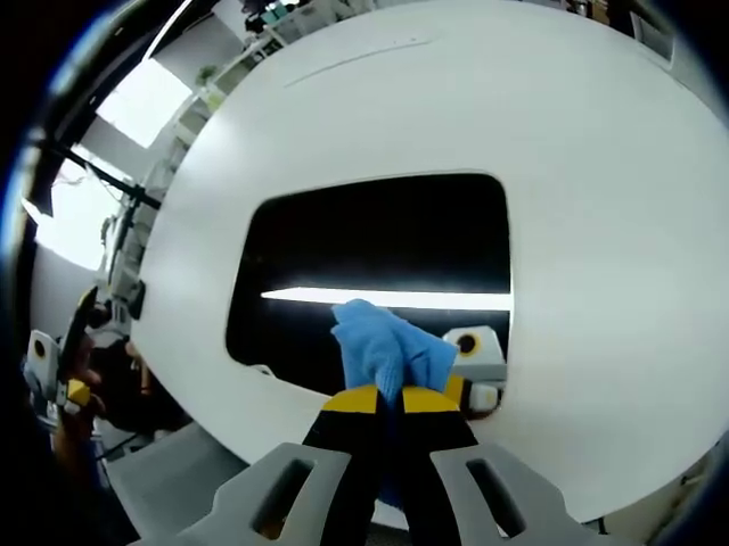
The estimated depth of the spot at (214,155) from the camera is 0.359 meters.
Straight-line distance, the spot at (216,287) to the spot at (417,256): 0.218 meters.
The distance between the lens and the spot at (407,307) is 0.141 meters.
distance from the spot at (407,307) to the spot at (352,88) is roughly 0.294 meters
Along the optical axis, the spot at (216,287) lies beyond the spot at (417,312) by 0.085 meters.
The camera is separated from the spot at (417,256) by 0.147 meters.
